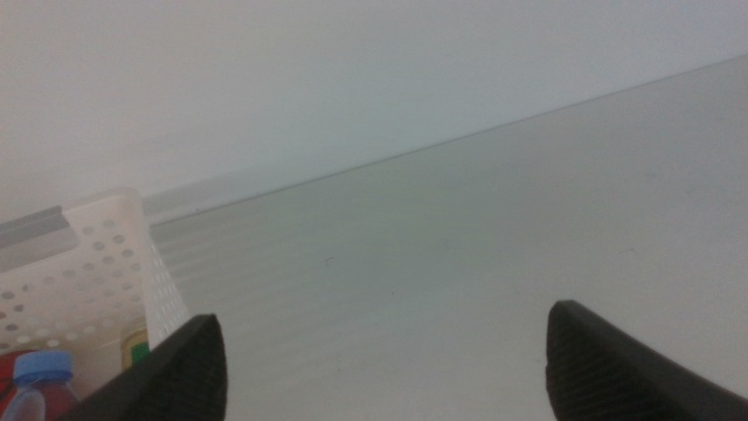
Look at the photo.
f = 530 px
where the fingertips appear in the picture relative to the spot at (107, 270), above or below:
Below.
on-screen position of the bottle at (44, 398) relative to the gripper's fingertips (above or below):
Below.
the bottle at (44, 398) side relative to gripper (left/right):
Left.
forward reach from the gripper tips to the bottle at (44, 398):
0.153 m.
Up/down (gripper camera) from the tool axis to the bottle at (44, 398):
Down.
